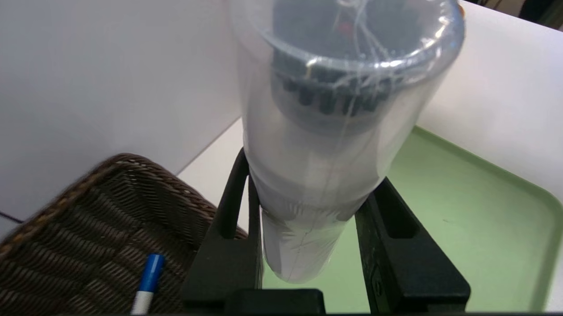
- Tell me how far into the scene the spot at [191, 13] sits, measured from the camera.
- 29.0cm.
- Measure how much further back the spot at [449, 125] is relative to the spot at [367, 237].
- 32.0cm.
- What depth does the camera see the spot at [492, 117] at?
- 43.5cm.
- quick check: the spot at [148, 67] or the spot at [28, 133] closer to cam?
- The spot at [28, 133].
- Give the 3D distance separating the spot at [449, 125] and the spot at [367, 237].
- 39.6cm.
